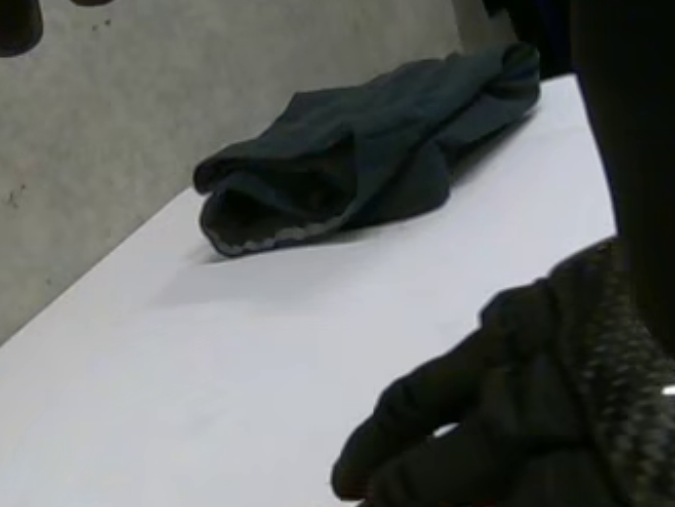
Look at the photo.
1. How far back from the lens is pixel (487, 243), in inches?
19.7 inches
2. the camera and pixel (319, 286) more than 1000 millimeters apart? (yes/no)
no
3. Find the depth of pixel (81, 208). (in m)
0.827 meters
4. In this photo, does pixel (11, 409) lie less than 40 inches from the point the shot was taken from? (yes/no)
yes
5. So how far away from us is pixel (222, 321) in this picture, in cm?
55.2 centimeters
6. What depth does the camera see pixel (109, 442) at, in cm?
46.0 centimeters
